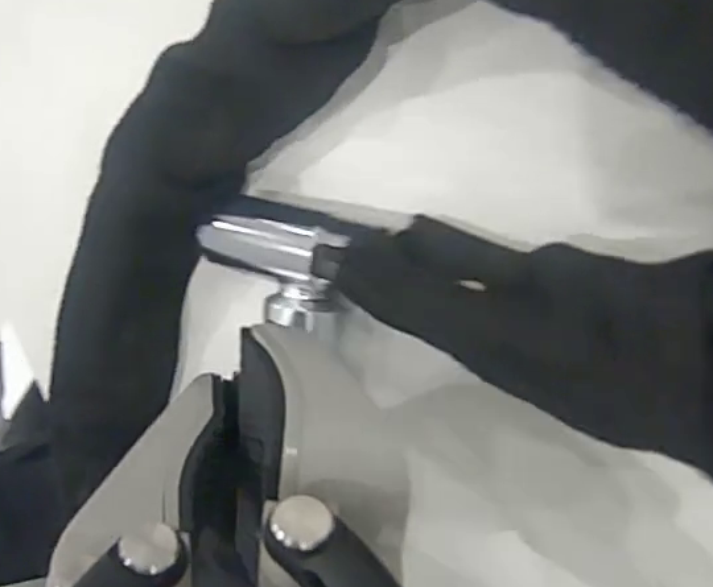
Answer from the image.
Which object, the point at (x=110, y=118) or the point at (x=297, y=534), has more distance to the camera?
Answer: The point at (x=110, y=118)
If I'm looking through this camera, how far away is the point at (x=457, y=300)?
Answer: Approximately 0.120m
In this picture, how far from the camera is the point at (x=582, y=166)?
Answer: Approximately 0.121m
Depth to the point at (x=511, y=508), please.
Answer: Approximately 0.131m
